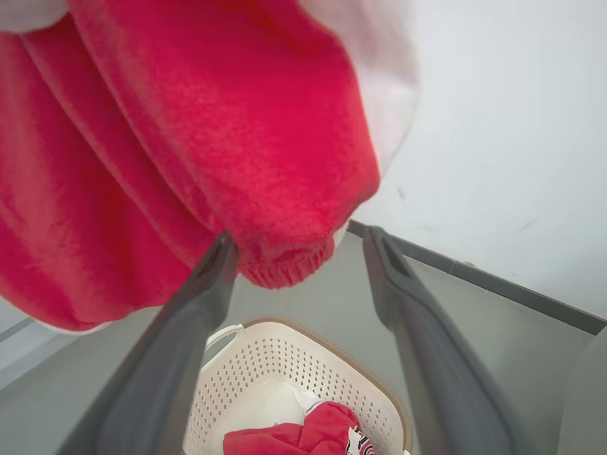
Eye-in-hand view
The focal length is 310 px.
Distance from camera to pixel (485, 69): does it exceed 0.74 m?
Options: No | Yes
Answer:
No
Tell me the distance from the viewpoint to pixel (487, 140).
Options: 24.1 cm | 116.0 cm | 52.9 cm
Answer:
52.9 cm
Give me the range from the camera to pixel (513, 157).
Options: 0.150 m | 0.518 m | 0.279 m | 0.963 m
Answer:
0.518 m
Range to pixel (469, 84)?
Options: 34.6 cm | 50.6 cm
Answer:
50.6 cm
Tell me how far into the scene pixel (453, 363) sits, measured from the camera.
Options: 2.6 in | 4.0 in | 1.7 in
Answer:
2.6 in
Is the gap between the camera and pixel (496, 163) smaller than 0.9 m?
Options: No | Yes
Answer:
Yes
